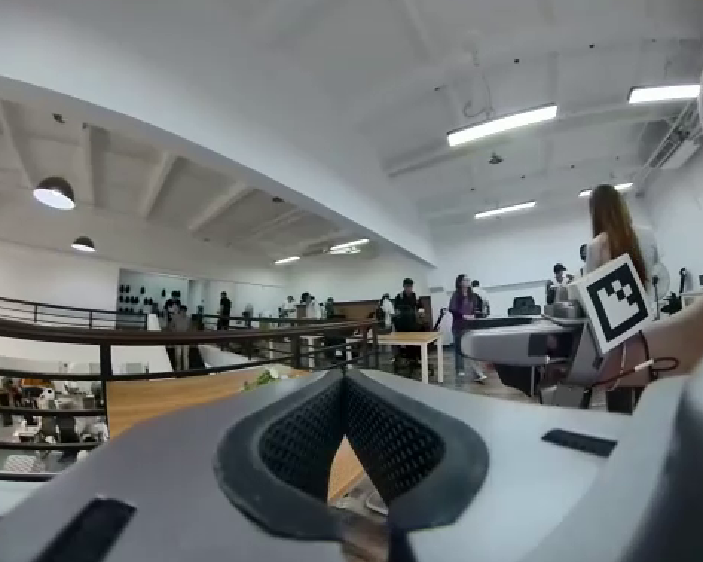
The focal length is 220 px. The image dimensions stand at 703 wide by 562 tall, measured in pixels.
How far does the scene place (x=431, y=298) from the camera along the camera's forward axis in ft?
18.889

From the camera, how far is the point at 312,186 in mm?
1997

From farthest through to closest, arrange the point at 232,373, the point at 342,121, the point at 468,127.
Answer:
the point at 342,121, the point at 468,127, the point at 232,373

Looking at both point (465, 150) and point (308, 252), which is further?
point (308, 252)

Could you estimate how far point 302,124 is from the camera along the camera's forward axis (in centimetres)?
197.5

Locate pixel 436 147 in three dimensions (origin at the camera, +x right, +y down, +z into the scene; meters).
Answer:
(1.402, -2.144, 3.167)

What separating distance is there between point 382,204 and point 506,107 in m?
2.319

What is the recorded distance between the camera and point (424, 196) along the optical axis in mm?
4526

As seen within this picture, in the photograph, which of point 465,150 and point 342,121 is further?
point 465,150

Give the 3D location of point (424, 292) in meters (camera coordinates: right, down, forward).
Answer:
(1.934, 0.312, 5.837)

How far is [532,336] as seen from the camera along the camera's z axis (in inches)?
6.01

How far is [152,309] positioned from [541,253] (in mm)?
10152

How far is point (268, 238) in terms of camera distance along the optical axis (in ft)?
21.357

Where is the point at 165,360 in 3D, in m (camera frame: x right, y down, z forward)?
(-3.551, 1.614, 3.482)

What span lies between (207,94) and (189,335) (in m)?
1.663

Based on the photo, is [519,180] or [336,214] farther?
[519,180]

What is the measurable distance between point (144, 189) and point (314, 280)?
197.50 inches

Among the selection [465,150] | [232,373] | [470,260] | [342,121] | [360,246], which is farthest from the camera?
[360,246]

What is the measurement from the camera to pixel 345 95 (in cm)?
226.0

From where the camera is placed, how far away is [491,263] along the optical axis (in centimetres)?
507.7

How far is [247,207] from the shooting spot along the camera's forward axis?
4725 mm

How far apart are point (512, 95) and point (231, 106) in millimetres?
3318

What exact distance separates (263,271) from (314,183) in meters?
5.167
